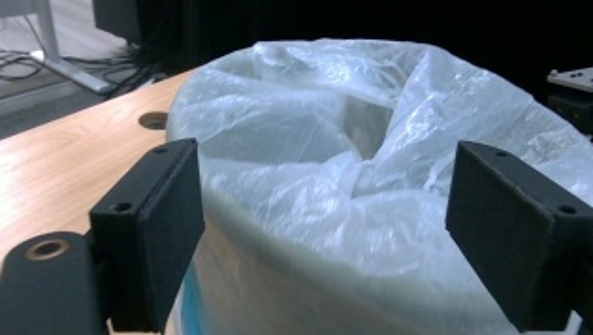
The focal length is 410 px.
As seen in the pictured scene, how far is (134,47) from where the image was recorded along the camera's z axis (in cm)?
227.4

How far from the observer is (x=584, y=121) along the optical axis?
0.35 meters

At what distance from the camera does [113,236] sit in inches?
2.89

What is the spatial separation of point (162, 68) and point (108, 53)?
37.9 centimetres

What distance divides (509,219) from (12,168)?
1.584ft

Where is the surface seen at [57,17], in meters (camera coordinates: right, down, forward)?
(-1.421, -0.889, 2.465)

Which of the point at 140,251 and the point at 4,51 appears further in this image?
the point at 4,51

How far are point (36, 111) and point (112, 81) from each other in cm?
37.7

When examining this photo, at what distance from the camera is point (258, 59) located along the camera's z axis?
250mm

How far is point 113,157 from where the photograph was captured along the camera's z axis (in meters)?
0.47

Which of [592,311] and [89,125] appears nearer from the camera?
[592,311]

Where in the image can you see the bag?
(356, 191)

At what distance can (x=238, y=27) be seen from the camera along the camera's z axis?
1.70m

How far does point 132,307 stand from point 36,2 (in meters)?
2.12

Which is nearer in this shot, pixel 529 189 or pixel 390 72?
pixel 529 189

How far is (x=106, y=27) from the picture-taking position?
2.09 m

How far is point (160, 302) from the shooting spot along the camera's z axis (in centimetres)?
8.0

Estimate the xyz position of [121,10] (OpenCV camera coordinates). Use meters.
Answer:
(-0.797, -0.716, 1.890)
